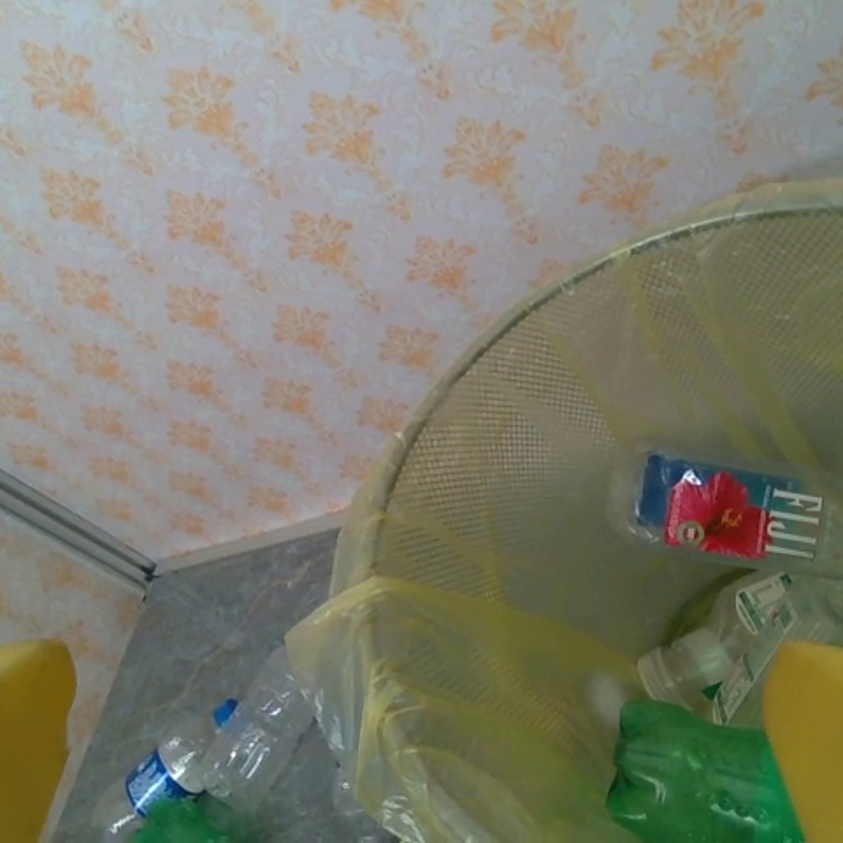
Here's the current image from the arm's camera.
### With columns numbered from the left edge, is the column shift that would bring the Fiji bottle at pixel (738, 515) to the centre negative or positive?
Negative

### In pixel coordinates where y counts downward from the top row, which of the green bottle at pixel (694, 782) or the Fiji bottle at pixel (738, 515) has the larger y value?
The green bottle

